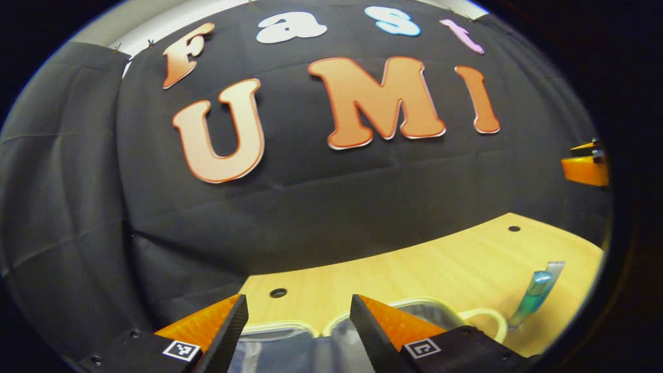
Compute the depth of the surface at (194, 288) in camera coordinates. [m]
0.552 m
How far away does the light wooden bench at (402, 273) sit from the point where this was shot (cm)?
55.2 cm
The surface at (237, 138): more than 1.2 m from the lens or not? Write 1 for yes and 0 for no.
0
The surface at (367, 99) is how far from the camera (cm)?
57.4 cm
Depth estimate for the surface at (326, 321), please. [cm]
38.3 cm
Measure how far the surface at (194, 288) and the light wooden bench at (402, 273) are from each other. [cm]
72.8 cm
